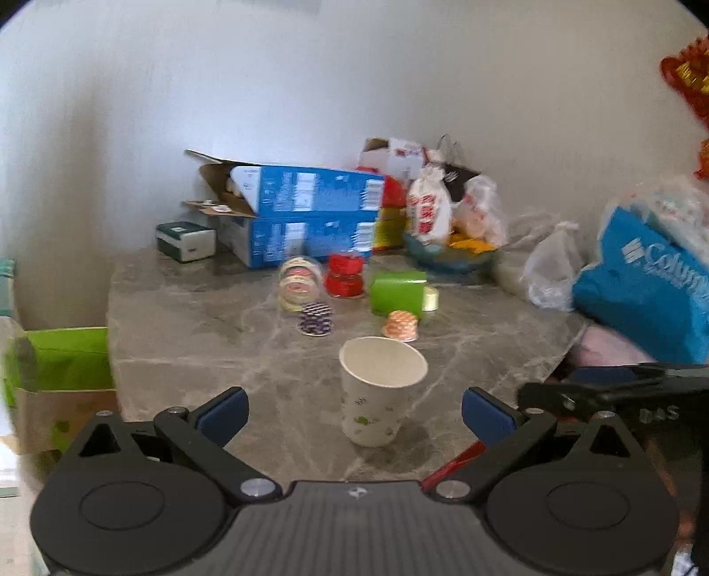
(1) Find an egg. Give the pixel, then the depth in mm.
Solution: This photo doesn't show any egg.
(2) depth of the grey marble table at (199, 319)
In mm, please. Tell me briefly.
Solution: 435 mm or so.
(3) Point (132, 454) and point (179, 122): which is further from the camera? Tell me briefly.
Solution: Point (179, 122) sits farther back.
